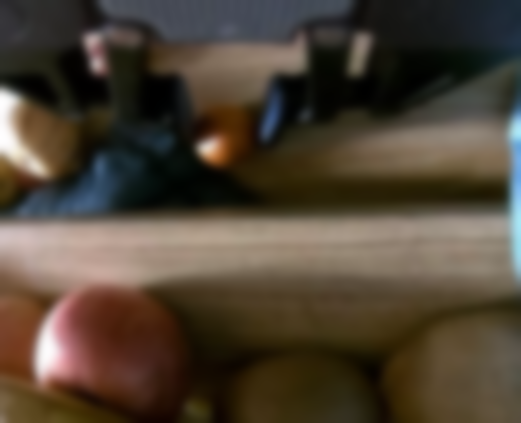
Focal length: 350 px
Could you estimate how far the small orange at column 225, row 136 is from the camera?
13.6 cm.
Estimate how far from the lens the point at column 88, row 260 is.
13.9 cm.
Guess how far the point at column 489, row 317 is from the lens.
9.5 cm.
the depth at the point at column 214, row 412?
11.5 cm.
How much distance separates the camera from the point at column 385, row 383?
10.6 cm.
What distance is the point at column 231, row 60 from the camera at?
15.9 cm.
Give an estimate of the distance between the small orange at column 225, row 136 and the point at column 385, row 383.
11.1 cm.
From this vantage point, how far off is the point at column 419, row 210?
10.9 cm.
